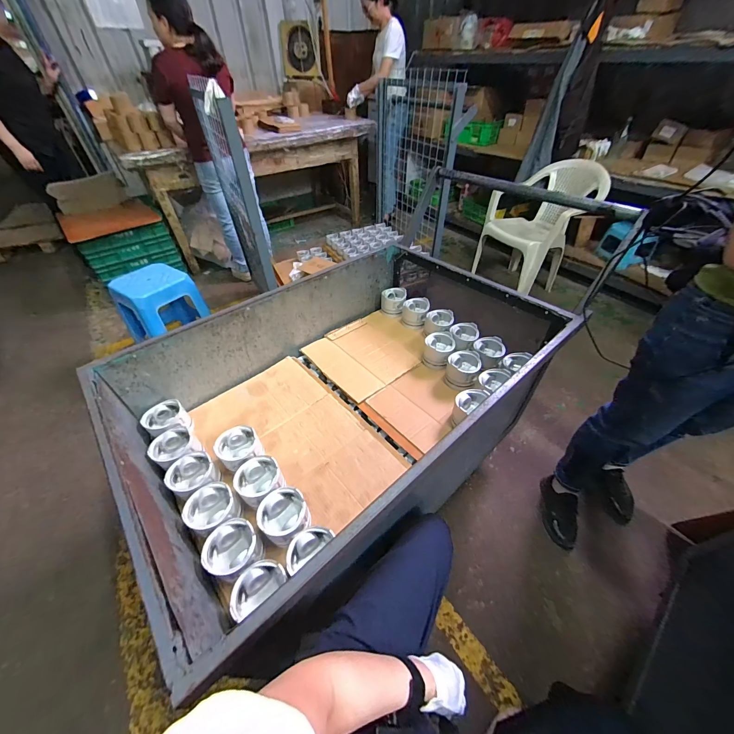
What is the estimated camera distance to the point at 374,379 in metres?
1.067

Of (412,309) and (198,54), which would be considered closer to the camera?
(412,309)

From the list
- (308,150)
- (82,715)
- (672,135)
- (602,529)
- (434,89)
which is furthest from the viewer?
(308,150)

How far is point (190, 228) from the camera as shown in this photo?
227.1 centimetres

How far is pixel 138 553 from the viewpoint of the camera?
46.2 cm

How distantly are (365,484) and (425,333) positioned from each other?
0.642 metres

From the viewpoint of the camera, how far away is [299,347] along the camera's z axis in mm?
1197

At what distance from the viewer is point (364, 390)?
1025 mm

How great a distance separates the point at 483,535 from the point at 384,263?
1089mm

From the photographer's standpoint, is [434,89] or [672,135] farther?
[672,135]

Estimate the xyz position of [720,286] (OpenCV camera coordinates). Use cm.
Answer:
(65.7, -14.9, 58.1)

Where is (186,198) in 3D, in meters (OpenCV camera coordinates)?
(-1.247, -1.164, 2.155)

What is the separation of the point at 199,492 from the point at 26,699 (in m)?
0.759

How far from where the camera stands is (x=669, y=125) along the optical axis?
1.790 meters

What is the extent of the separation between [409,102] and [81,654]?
2.665m

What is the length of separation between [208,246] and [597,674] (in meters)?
2.977

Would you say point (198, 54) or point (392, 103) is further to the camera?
point (392, 103)

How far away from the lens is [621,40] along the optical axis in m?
1.649

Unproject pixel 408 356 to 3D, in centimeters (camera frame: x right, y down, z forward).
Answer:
(15.3, -4.0, 115.2)

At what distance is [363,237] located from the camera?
218.4 cm

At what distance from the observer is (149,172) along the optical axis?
6.459 ft

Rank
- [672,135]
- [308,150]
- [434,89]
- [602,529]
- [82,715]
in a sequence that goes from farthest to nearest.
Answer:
[308,150] > [672,135] > [434,89] > [602,529] > [82,715]

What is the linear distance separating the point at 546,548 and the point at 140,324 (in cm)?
194.5
